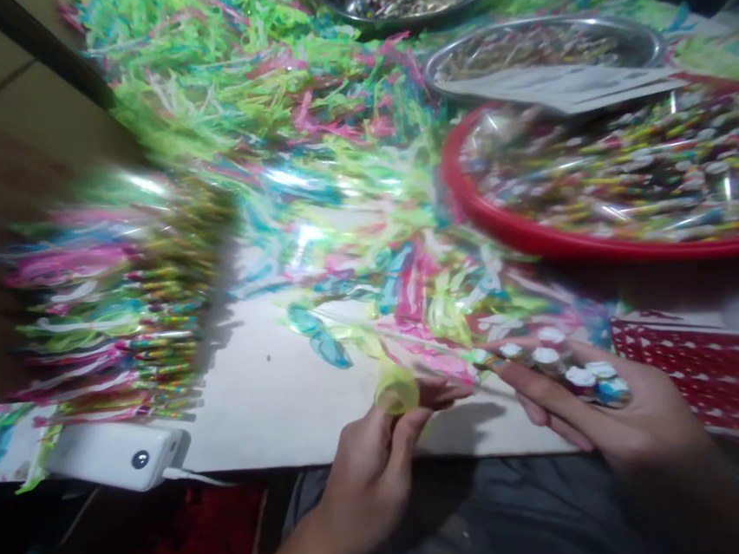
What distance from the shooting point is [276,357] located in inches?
14.04

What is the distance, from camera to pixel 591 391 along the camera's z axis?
15.4 cm

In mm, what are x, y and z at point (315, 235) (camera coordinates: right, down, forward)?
(-90, -89, 443)

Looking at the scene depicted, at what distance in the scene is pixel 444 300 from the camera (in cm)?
31.8

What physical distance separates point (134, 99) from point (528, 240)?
0.781 meters

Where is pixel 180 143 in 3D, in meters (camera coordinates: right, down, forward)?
(-0.386, -0.360, 0.539)

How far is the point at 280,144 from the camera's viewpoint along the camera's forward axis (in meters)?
0.525

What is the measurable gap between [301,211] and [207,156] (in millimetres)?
258

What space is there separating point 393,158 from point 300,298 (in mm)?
331

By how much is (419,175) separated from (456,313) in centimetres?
28.3

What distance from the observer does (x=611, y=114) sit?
0.310m

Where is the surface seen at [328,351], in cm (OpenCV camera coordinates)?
(-5.2, 12.5, 34.4)

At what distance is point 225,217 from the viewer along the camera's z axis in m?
0.489

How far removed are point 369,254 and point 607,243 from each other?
0.230 meters

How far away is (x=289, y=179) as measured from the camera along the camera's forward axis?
0.478 metres

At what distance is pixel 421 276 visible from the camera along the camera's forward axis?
1.102ft

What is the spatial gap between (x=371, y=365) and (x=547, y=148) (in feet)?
1.304

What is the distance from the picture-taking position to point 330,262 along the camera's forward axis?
0.379 metres
